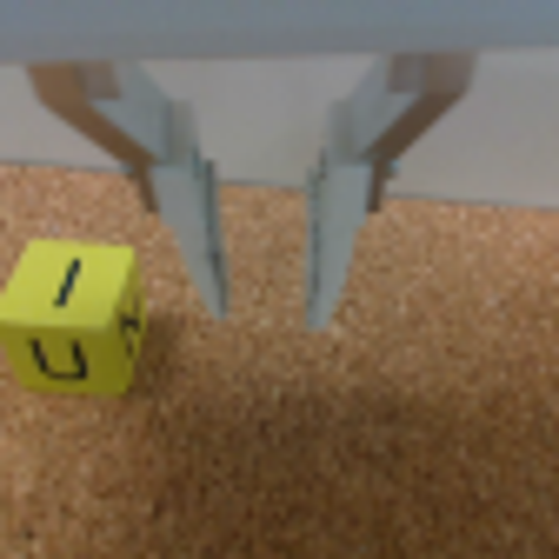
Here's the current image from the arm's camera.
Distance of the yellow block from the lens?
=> 20.0 centimetres
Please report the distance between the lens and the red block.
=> Can't see any red block
